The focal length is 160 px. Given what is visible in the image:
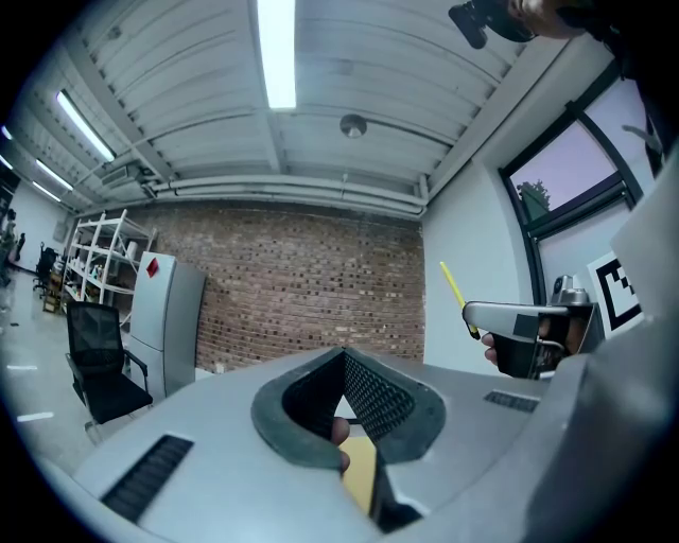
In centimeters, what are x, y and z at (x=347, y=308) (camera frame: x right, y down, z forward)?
(6.1, 40.4, 165.2)

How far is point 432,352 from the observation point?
1.482m

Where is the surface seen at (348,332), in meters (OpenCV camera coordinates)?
(0.071, 0.651, 1.592)

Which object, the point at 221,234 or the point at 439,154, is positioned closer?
the point at 439,154

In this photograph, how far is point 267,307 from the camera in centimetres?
154.8

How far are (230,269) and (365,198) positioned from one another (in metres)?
1.676

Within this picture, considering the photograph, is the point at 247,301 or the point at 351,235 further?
the point at 351,235

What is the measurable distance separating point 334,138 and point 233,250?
161.2 centimetres

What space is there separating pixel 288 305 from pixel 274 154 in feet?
5.055

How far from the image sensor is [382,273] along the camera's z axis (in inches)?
70.46

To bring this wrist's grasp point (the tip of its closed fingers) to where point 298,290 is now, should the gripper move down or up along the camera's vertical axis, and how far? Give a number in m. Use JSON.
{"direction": "down", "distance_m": 0.160}

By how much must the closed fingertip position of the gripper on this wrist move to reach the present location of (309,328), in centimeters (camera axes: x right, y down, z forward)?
(-33.6, 54.2, 144.5)

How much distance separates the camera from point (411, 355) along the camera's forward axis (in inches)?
62.93

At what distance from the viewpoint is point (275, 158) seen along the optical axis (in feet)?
4.487

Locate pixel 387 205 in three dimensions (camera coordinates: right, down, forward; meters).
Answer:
(0.511, -0.716, 1.676)

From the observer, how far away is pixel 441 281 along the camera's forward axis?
5.039 ft

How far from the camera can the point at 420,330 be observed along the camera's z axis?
1.680 metres

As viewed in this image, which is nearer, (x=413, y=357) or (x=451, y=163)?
(x=451, y=163)

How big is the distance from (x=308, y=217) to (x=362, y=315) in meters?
1.277

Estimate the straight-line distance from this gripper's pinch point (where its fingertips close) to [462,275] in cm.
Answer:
158.1

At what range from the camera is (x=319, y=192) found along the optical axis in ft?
5.260

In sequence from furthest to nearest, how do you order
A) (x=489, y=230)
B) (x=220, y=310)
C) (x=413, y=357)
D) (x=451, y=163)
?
(x=413, y=357)
(x=220, y=310)
(x=451, y=163)
(x=489, y=230)

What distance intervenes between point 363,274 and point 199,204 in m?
2.401

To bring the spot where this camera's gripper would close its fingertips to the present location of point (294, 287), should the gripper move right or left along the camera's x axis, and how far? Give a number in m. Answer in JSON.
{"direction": "left", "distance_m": 0.501}

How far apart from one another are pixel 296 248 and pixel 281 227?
327 mm

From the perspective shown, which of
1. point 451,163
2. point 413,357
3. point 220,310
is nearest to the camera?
point 451,163

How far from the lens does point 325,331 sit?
5.143 ft
